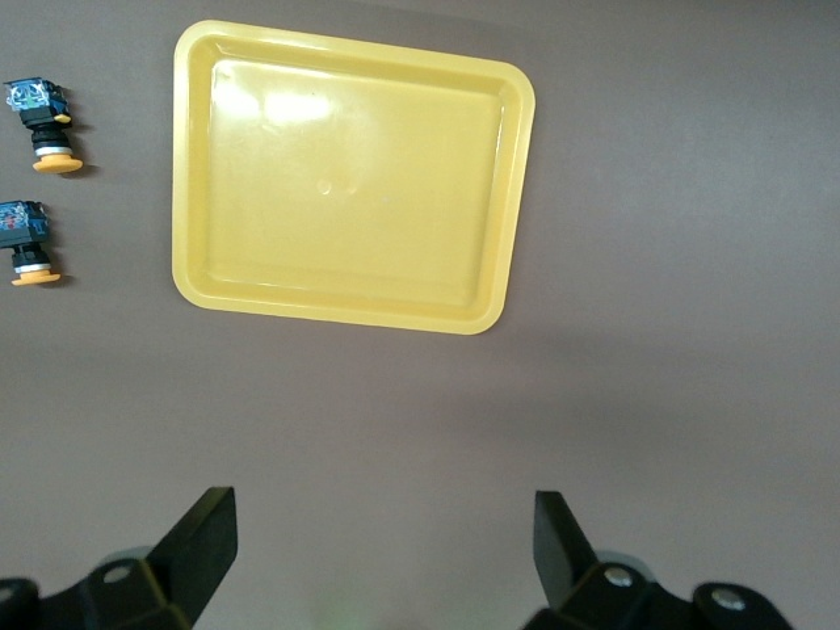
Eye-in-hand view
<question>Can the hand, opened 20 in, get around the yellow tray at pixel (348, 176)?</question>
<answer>Yes</answer>
